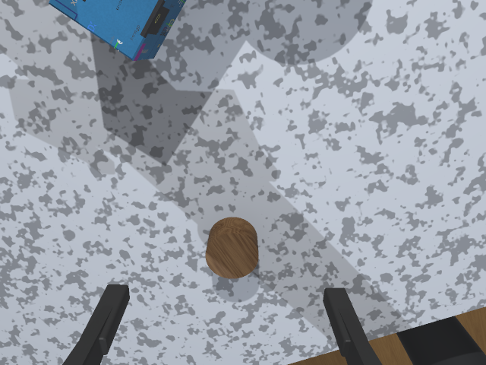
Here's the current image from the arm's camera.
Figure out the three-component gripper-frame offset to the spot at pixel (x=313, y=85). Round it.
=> 5 cm right; 8 cm up; 8 cm forward
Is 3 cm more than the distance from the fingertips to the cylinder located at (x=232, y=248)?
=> No
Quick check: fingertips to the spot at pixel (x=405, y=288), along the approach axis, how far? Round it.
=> 8 cm
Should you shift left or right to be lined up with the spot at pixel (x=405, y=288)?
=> Right
